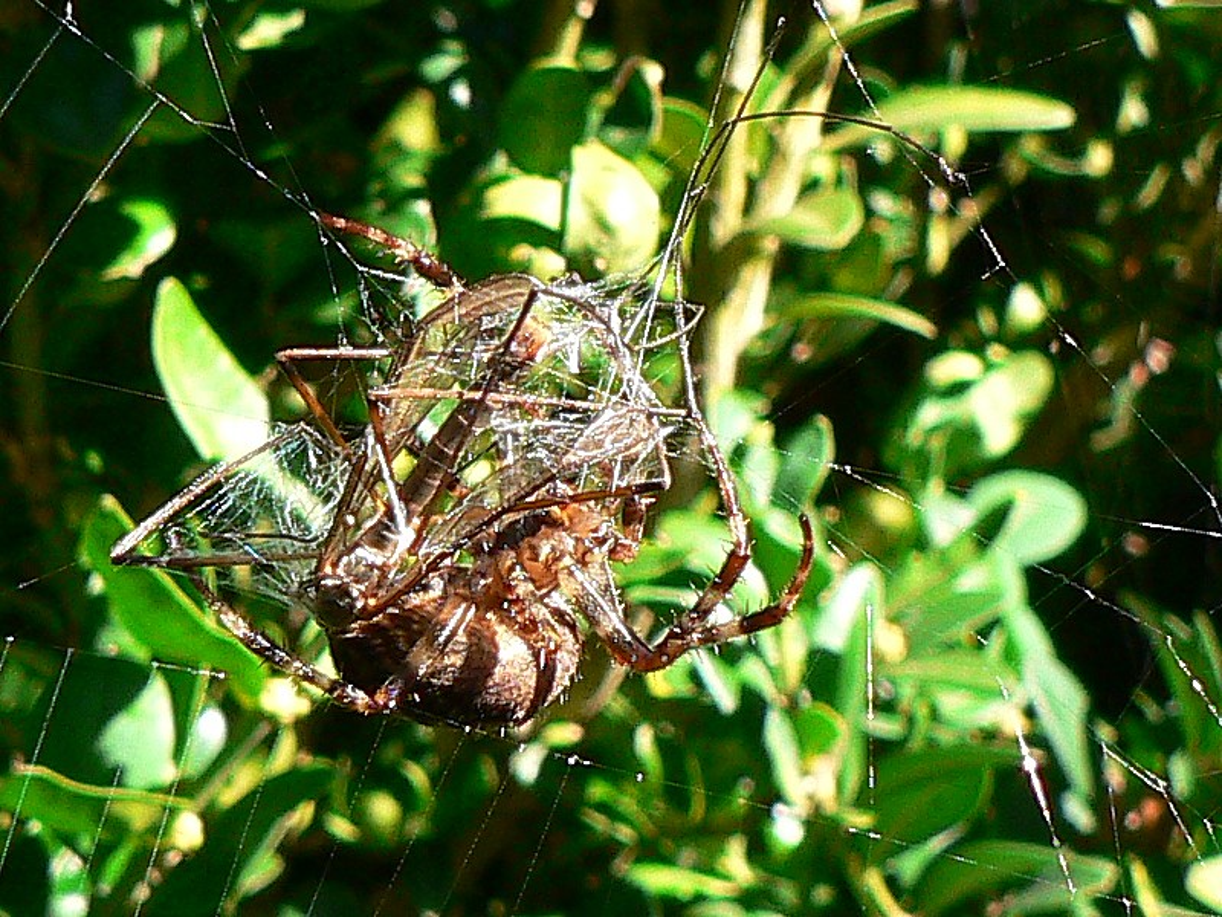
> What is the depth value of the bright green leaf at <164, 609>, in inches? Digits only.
4.3
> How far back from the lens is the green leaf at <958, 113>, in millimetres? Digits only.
122
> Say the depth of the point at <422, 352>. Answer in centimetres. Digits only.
11.1
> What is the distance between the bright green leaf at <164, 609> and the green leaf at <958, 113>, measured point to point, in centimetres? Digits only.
5.1
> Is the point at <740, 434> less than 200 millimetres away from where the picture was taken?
yes
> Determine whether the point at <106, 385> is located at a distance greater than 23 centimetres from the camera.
no
